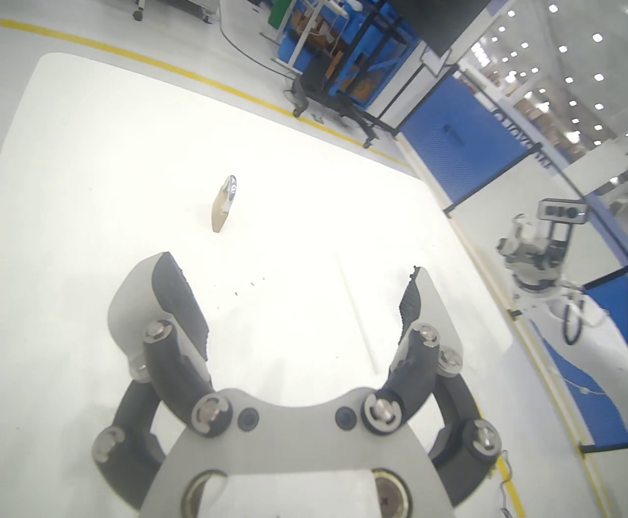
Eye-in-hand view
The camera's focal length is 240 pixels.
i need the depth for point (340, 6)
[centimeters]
The camera is 227.5cm from point (340, 6).

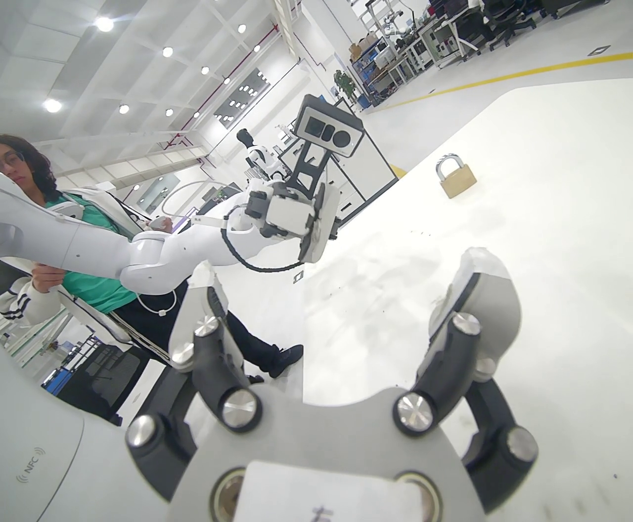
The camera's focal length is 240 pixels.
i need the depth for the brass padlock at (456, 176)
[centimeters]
The camera is 35.0cm from the brass padlock at (456, 176).

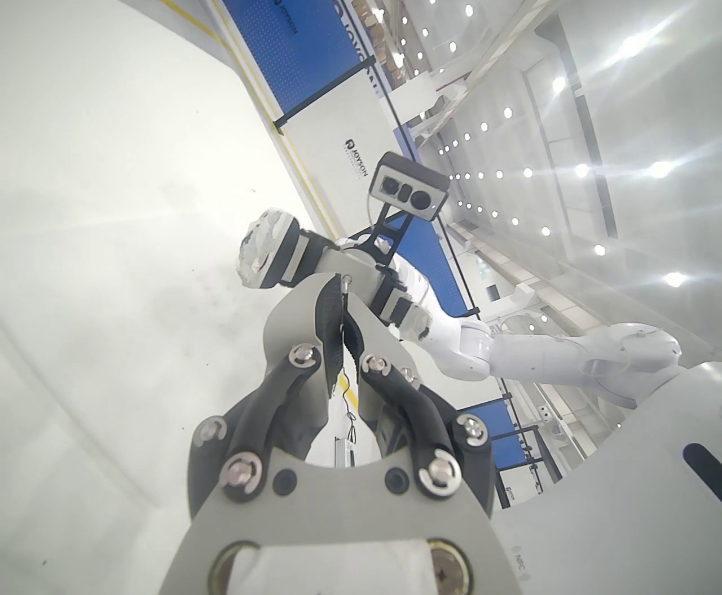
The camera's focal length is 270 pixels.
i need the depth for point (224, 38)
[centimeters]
The camera is 252.5cm from point (224, 38).

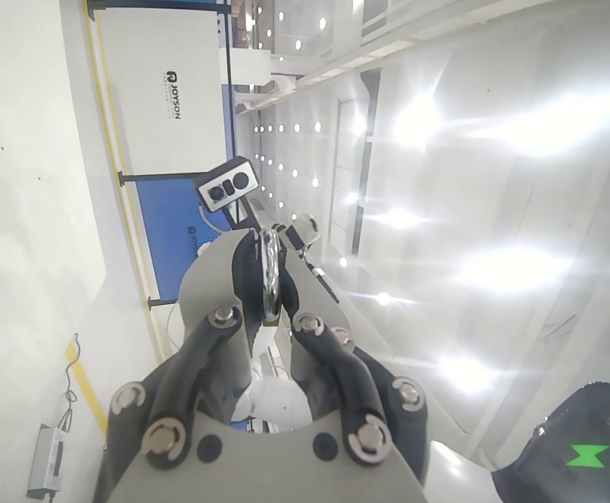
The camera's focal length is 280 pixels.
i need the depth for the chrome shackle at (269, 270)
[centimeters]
The camera is 11.3cm from the chrome shackle at (269, 270).

